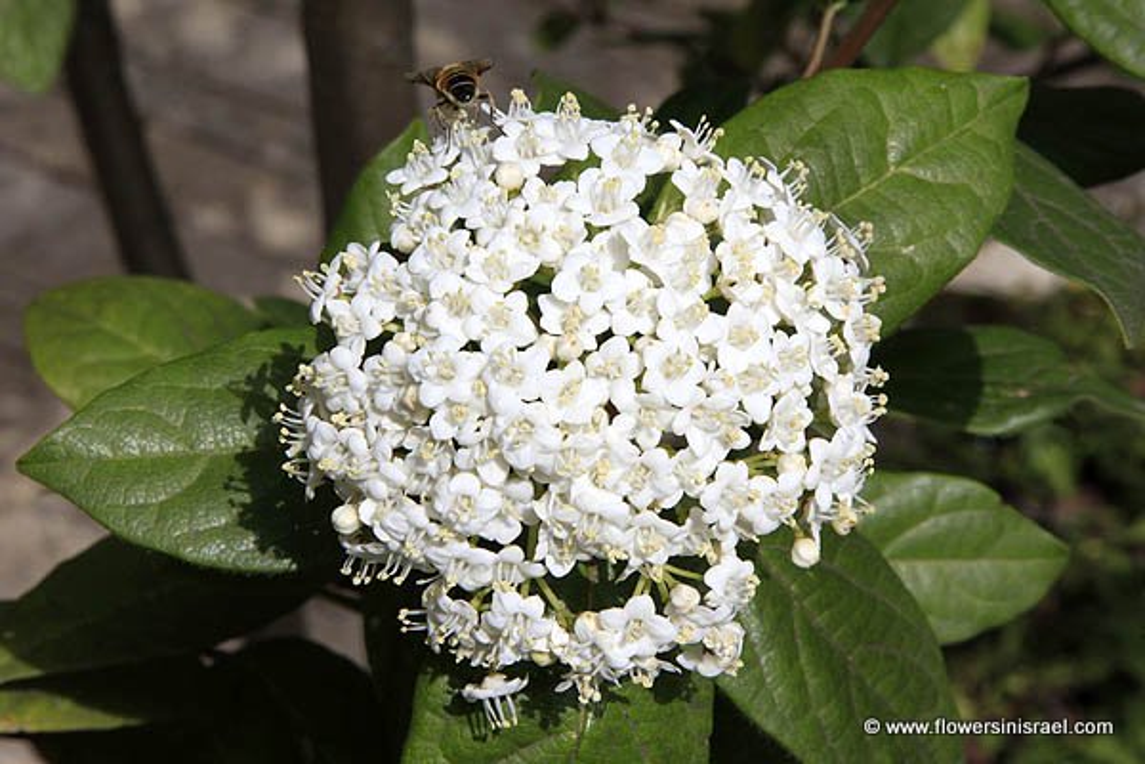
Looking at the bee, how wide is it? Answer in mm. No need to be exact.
~11 mm
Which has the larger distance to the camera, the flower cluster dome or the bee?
The bee
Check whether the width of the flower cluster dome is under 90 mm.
Yes
